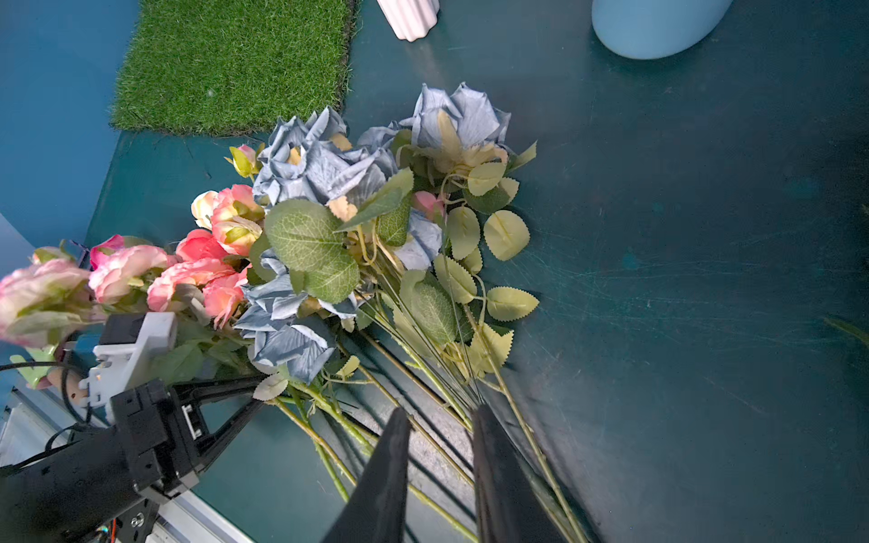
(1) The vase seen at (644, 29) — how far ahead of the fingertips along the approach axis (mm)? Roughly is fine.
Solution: 219 millimeters
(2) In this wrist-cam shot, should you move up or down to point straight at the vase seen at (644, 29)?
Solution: up
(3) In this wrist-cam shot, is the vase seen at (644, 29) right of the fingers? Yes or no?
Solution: yes
